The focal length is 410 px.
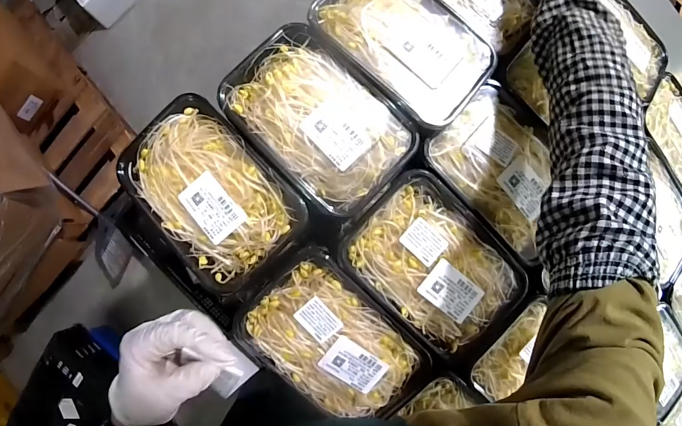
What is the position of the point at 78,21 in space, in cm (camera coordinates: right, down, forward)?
(-120.2, -85.1, 141.1)

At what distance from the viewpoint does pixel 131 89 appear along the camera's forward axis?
1459 mm

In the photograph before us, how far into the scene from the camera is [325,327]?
37.9 centimetres

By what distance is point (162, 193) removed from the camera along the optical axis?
1.212ft

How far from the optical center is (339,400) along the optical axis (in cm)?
38.9

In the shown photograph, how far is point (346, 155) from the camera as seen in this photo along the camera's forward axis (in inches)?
14.77

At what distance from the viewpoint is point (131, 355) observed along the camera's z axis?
0.246 metres

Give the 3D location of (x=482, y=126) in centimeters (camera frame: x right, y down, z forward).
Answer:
(14.7, -8.6, 39.5)

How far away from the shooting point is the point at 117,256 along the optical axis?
4.007 feet

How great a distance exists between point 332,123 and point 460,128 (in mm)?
135

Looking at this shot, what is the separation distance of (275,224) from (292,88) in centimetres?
13.1

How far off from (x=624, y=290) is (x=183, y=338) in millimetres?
282

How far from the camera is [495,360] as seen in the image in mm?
386

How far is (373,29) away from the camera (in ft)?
1.219

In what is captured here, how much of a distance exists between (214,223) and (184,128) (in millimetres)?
102

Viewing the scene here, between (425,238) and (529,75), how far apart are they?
0.723 ft

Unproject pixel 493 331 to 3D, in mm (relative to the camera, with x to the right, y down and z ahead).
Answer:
(158, 126, 389)
